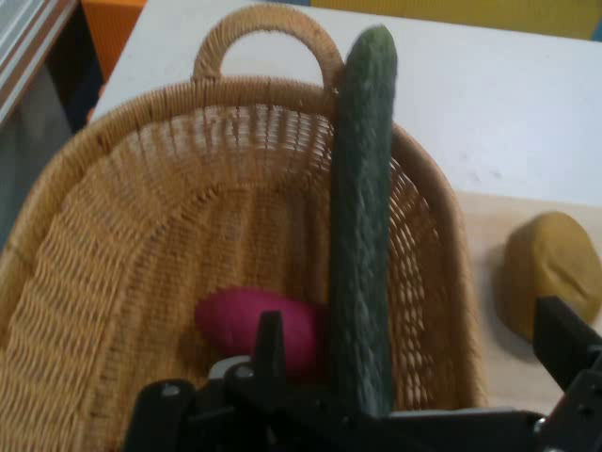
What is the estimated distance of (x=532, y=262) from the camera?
36.3cm

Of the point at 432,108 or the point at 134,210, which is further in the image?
the point at 432,108

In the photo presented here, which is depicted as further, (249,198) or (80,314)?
(249,198)

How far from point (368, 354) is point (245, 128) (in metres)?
0.222

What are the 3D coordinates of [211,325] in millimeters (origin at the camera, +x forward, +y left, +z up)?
(331, 53, -58)

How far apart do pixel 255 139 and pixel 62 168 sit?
0.473 ft

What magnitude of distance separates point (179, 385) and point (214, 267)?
0.272 m

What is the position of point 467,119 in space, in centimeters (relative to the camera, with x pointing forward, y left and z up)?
(55.6, -16.1, 10.3)

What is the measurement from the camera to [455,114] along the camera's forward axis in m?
0.558

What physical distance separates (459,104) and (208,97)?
0.274 metres

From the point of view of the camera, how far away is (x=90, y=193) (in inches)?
14.72

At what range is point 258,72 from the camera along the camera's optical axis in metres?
0.572

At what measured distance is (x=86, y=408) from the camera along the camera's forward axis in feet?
1.042

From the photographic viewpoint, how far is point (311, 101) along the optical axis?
0.421 meters

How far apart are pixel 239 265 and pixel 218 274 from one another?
1.6 cm

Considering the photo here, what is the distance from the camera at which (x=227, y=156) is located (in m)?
0.436

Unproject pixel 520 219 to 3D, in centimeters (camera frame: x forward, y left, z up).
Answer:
(46.0, -17.6, 0.4)

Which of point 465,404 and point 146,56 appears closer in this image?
point 465,404

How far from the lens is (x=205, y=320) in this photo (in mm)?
336

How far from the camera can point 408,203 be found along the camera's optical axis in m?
0.382

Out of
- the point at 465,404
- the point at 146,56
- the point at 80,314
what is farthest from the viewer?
the point at 146,56

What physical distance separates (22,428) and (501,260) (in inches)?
13.07

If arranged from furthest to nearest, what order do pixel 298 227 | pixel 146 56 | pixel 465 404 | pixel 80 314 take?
pixel 146 56, pixel 298 227, pixel 80 314, pixel 465 404
